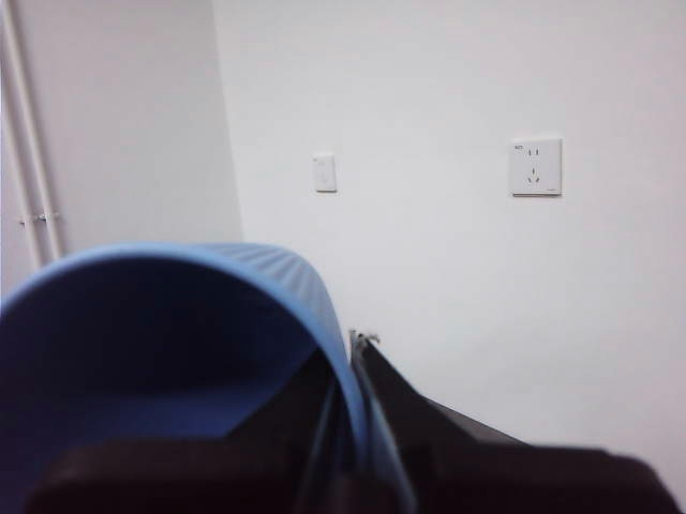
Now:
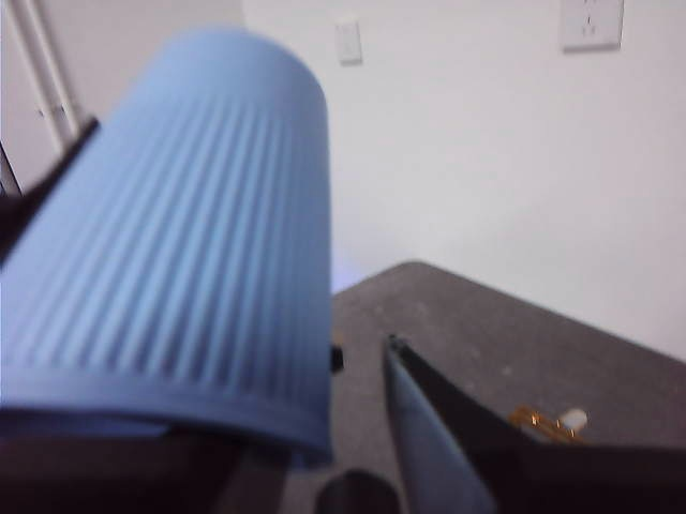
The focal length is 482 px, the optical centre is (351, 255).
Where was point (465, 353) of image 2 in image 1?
hidden
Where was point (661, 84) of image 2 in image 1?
[598, 227]
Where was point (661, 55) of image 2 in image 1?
[596, 203]
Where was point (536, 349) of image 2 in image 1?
hidden
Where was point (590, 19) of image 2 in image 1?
[534, 171]
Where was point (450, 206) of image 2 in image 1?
[418, 324]
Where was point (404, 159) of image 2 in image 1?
[374, 278]
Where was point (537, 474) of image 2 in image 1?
on the gripper
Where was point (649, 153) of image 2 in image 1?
[593, 285]
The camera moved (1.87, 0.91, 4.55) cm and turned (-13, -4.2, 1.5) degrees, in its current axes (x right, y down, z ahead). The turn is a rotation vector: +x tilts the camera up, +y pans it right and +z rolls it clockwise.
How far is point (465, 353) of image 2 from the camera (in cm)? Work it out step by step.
Match in image 1: hidden, so can't triangulate
Estimated depth ≈ 81.9 cm
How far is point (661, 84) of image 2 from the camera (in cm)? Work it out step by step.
Match in image 1: (598, 227)
Lens distortion: small
With the camera's turn undone = (598, 227) rotated by (13, 4.2, -1.5) degrees = (654, 102)
Parallax in y = 102 - 84 = 18 px
Pixels from centre = 102 - 255 = -153 px
Depth = (focal length · move down - pixels from centre · move ahead) / parallax = (482 · 0.91 - (-153) · 4.55) / 18 = (438.62 - (-696.15)) / 18 = 1134.77 / 18 = 63.0 cm
